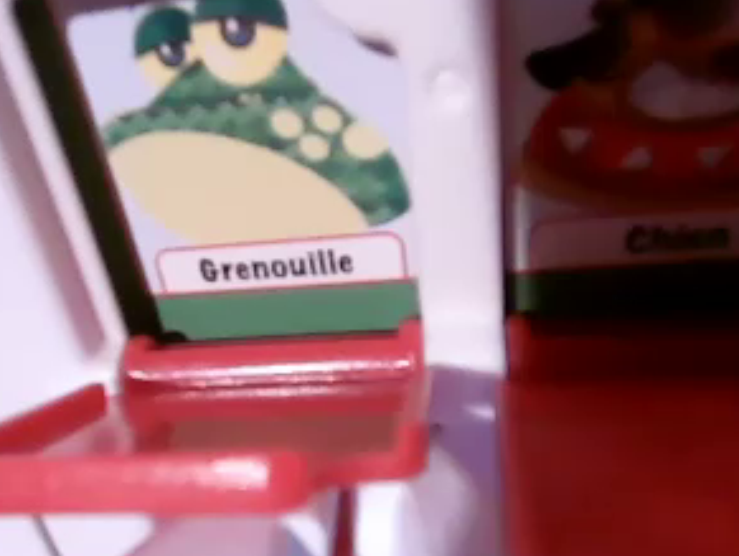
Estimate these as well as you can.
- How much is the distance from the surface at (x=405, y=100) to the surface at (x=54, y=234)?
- around 0.028 meters
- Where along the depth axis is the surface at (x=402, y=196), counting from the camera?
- around 0.068 meters
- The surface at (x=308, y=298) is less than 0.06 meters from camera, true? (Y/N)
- N
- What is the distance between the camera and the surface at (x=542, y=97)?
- around 0.064 meters
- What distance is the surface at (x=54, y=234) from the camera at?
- around 0.067 meters
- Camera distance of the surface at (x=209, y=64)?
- around 0.063 meters
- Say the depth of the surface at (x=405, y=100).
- around 0.063 meters
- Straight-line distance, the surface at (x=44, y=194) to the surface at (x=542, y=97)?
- around 0.037 meters
